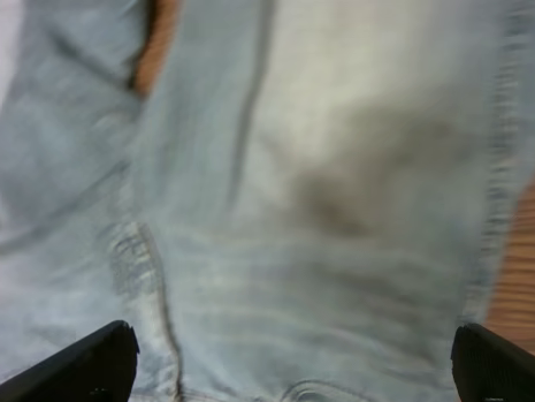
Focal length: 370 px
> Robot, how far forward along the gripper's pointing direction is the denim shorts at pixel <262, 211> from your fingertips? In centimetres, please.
17.0
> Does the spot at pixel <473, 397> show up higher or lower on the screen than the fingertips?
lower
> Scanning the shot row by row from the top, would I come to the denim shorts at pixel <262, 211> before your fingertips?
yes
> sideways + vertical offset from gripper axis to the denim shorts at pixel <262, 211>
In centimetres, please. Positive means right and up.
-2.3, -4.3
